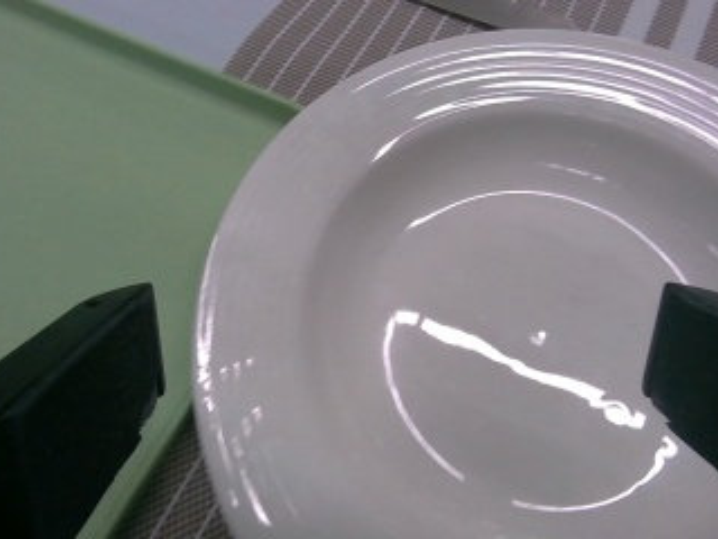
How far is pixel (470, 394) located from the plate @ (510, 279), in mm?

43

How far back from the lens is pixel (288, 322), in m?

0.148

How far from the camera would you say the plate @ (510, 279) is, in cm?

17.1

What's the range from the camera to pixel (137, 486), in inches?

5.9

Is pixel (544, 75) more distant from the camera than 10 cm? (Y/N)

Y

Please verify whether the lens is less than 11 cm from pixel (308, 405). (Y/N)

N

